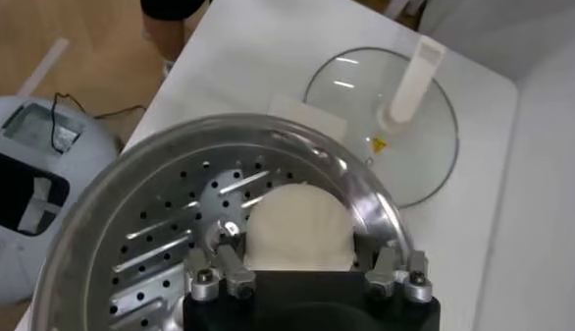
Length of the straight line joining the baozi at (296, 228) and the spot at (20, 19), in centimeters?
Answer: 162.4 cm
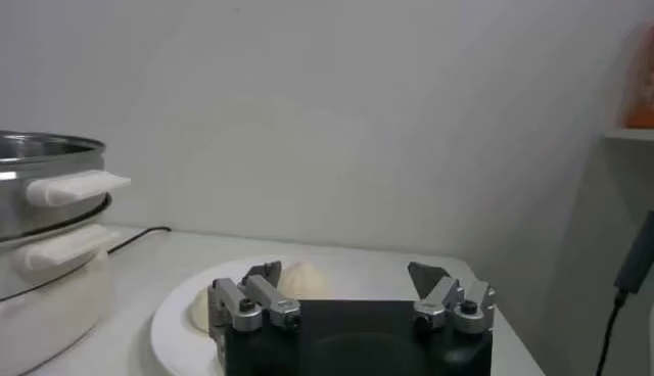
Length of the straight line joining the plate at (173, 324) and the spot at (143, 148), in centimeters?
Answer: 46.5 cm
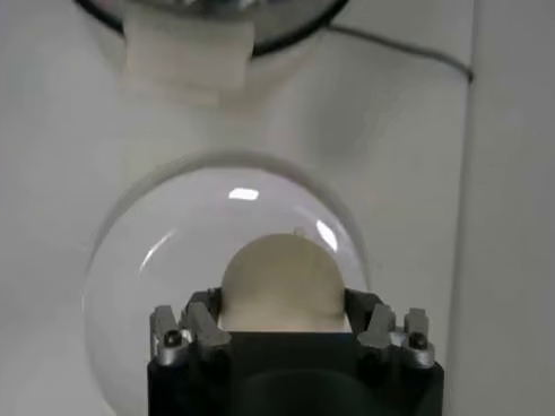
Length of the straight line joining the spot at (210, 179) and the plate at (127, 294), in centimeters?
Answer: 13.9 cm
